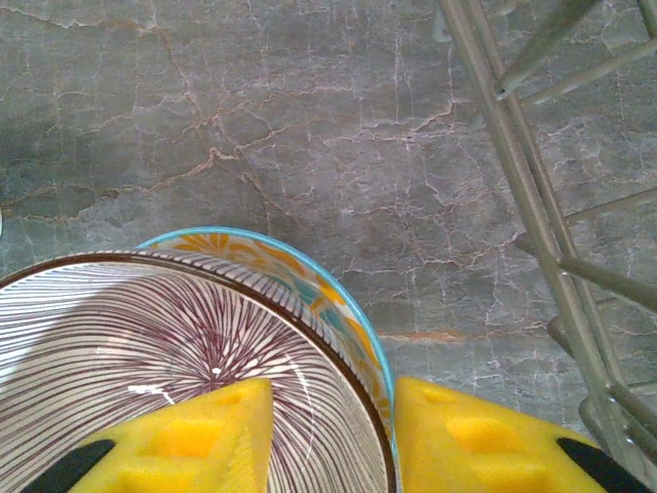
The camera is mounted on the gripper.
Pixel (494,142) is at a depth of 15.9 cm.
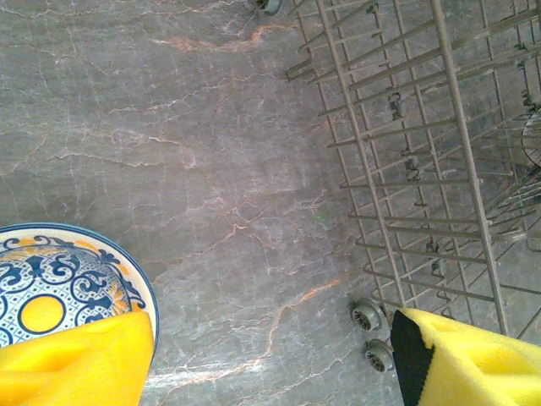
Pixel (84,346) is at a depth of 7.1 cm.
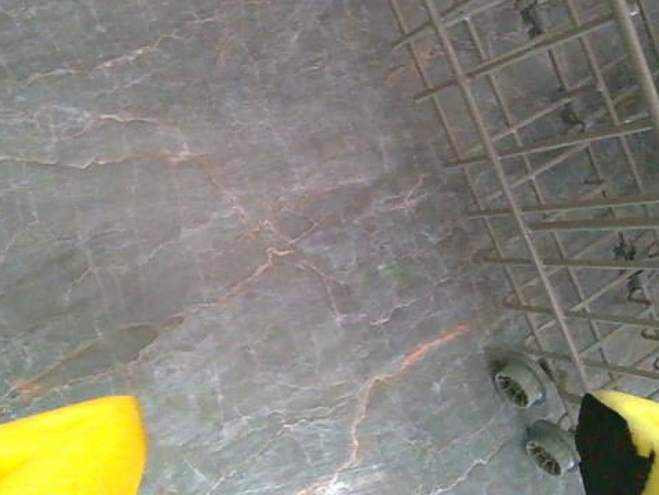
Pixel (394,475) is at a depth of 31.5 cm.
